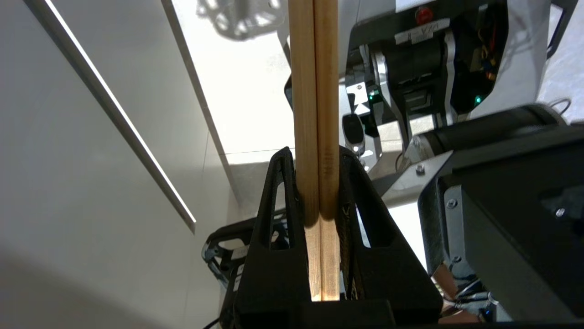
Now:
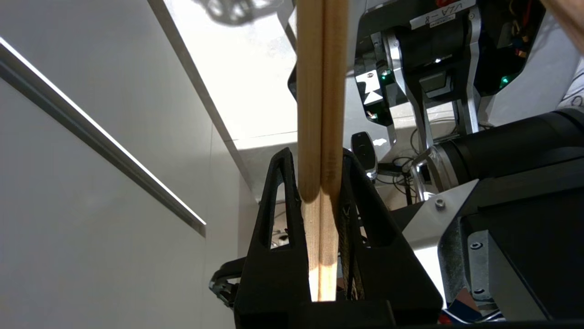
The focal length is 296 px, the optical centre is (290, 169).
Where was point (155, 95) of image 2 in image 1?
[162, 89]
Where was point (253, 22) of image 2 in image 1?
[255, 38]
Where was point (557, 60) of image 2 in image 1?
[521, 82]
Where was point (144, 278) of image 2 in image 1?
[137, 249]
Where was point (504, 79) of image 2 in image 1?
[477, 99]
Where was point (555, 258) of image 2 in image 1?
[515, 201]
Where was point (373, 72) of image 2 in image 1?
[362, 84]
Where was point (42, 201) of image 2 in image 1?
[62, 143]
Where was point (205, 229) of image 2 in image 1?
[195, 227]
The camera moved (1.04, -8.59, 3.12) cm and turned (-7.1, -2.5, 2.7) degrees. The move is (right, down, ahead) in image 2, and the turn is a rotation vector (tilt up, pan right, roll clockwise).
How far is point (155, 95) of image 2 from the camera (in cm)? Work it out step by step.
In image 1: (162, 89)
Lens distortion: small
With the camera's turn undone = (162, 89) rotated by (7.1, 2.5, -2.7) degrees = (168, 56)
Parallax in y = 56 - 95 = -39 px
Pixels from centre = 56 - 169 = -113 px
Depth = (focal length × move down - pixels from centre × move ahead) / parallax = (296 × (-8.59) - (-113) × 3.12) / (-39) = (-2542.64 - (-352.56)) / (-39) = -2190.08 / (-39) = 56.2 cm
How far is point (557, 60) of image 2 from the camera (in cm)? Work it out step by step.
In image 1: (521, 82)
Lens distortion: too large to triangulate
Depth ≈ 58.4 cm
